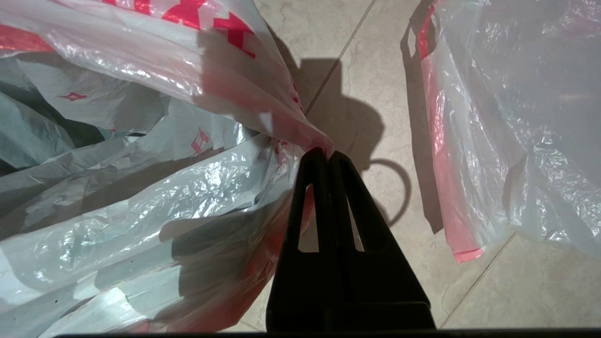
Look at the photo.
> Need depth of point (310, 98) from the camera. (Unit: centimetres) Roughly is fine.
36 centimetres.
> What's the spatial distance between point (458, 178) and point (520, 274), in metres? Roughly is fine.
0.22 metres.
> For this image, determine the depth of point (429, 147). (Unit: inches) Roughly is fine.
14 inches.
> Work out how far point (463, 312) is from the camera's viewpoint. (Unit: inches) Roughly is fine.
16 inches.
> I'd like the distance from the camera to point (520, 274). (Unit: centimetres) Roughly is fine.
39 centimetres.
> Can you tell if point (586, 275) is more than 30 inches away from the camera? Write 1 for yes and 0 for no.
0
